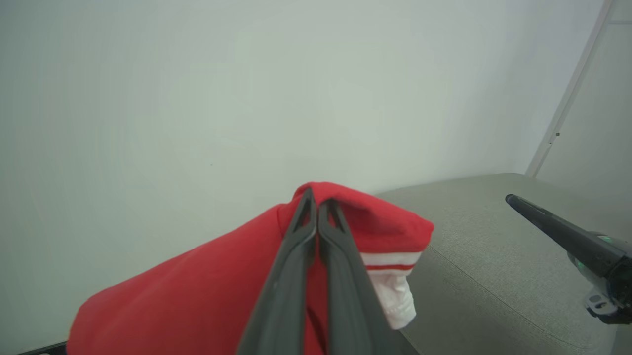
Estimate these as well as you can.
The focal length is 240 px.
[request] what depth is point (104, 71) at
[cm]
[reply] 33.1
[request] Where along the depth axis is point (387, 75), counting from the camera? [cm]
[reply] 58.7
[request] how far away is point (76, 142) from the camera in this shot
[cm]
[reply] 34.9
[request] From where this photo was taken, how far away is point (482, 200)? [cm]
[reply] 70.3
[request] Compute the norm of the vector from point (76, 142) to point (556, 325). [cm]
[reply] 81.4
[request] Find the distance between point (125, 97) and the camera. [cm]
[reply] 35.7
